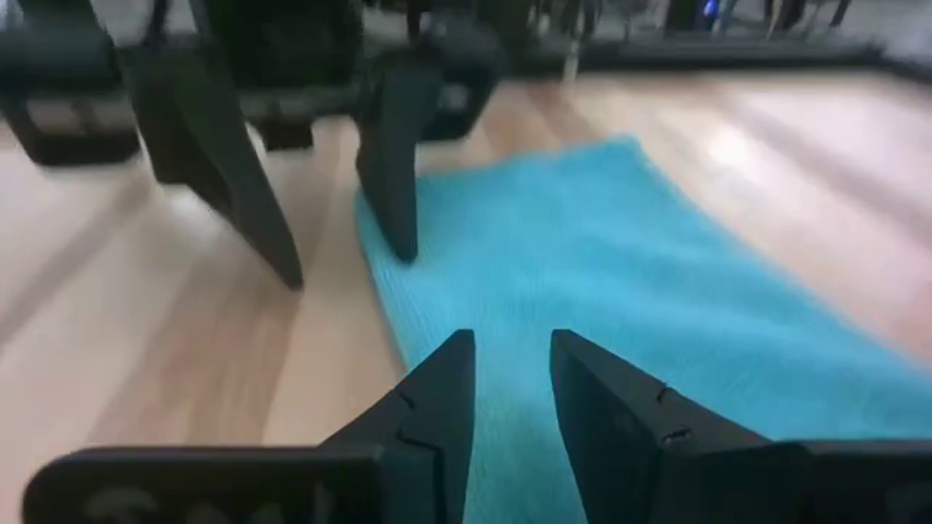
Are my fingertips within 50 millimetres of the light blue towel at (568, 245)? Reply YES or NO. NO
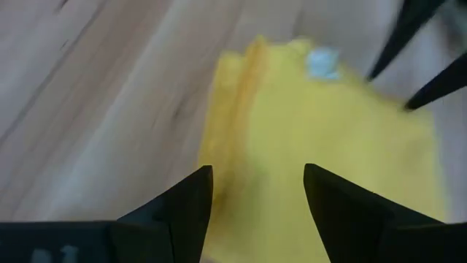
Are my fingertips within 33 millimetres of the yellow towel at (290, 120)? Reply YES or NO. NO
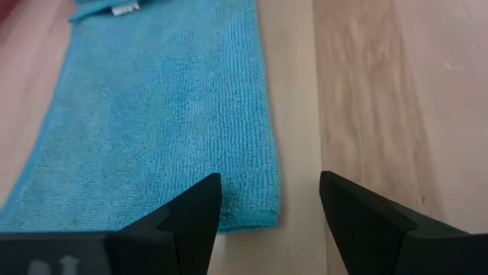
Are my fingertips within 130 millimetres of the light blue microfiber towel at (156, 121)? Reply YES or NO. YES
